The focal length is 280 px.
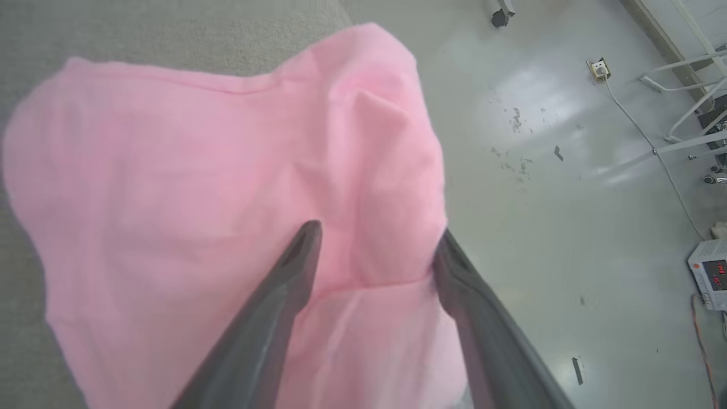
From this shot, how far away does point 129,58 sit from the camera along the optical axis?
0.150m

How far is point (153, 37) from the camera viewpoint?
161mm

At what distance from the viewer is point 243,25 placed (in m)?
0.197

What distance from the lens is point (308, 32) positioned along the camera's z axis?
0.759 ft

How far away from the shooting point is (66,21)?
141 millimetres

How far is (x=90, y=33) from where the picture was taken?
0.474ft

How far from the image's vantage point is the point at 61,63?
0.132 m

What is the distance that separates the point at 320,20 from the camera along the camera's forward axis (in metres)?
0.247

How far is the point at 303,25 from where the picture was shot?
0.232m
